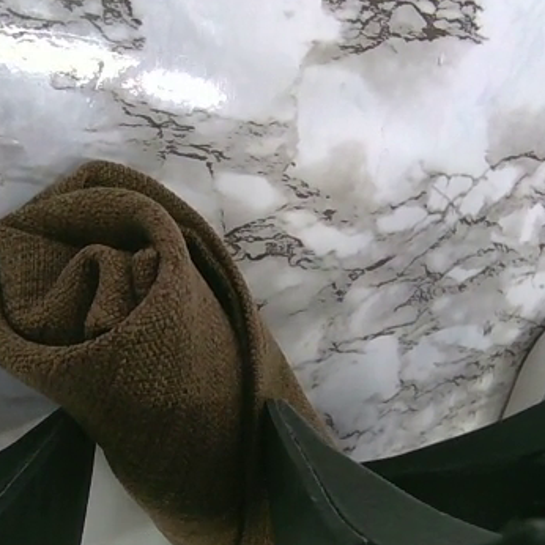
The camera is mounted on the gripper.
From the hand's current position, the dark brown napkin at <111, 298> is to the left.
